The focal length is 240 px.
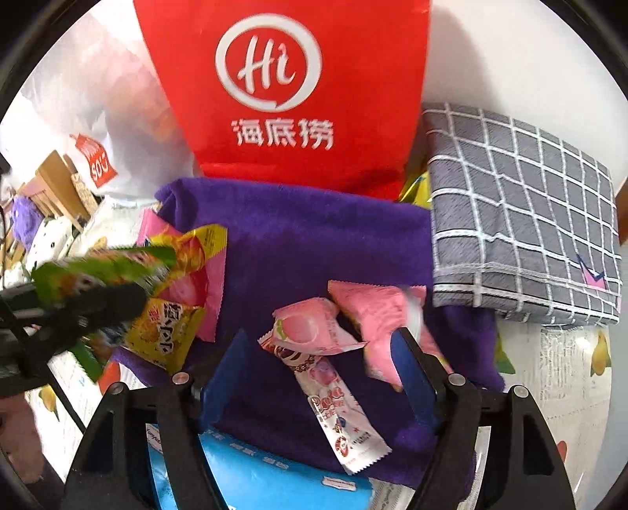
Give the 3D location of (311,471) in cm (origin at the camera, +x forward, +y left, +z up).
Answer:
(9.9, 0.4, -11.5)

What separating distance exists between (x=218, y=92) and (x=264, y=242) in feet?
0.488

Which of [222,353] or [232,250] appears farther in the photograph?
[232,250]

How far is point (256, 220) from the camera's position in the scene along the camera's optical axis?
0.240m

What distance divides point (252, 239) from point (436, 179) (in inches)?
7.17

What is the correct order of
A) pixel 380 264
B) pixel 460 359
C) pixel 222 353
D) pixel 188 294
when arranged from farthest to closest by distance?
pixel 380 264 → pixel 188 294 → pixel 460 359 → pixel 222 353

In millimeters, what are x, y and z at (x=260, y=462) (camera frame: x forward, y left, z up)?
(96, 32, -106)

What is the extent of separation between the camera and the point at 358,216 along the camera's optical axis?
8.44 inches

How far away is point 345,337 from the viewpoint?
0.142 m

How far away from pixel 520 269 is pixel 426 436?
0.145m

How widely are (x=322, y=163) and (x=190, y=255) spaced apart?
13.8 cm

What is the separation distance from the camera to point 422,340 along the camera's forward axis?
0.131 m

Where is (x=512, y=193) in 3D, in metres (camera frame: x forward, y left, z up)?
(0.172, -0.190, 0.072)

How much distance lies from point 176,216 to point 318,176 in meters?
0.165

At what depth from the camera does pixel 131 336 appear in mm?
122

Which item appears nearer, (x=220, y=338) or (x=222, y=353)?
(x=222, y=353)

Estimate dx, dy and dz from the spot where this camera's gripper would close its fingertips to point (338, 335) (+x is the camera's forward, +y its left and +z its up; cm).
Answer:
(1.2, -1.1, -0.5)

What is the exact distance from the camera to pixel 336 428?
0.119m

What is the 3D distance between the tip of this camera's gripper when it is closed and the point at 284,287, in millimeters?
83

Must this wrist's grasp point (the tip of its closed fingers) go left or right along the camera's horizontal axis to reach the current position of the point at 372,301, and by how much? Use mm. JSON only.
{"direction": "right", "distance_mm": 32}

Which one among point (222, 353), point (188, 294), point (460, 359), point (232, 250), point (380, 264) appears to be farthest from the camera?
point (232, 250)

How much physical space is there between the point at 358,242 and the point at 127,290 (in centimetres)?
18.6

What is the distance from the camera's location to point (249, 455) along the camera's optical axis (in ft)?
0.326

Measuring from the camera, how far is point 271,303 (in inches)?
7.81

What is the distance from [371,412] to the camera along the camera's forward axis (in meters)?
0.147

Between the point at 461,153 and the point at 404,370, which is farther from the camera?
the point at 461,153

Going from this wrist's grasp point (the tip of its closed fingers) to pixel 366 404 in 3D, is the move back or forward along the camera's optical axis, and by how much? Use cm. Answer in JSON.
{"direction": "forward", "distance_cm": 2.2}
